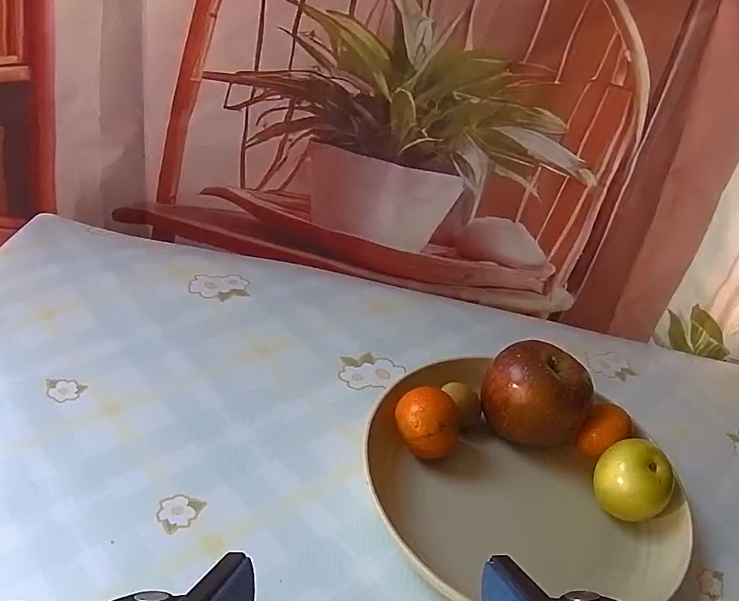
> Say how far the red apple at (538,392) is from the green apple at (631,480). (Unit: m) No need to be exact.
0.07 m
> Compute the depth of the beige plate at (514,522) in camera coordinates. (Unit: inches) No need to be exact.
13 in
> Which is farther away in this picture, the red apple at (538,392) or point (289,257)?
point (289,257)
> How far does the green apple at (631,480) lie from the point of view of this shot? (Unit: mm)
320 mm
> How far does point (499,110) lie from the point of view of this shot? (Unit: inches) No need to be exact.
21 in
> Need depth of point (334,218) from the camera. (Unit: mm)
600 mm
